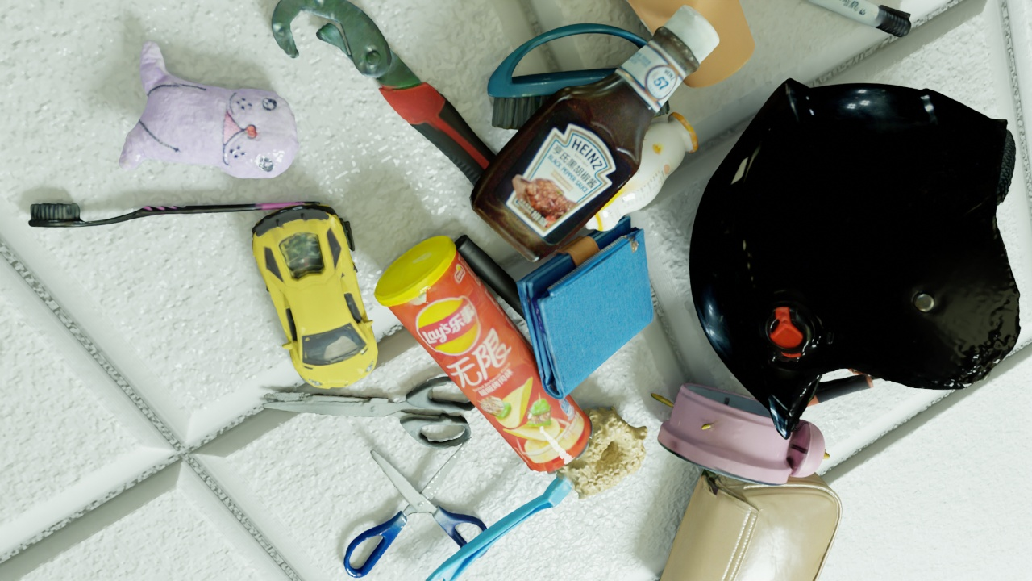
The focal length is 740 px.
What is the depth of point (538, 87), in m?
0.52
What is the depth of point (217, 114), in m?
0.47
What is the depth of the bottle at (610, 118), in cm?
51.0
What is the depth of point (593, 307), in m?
0.58
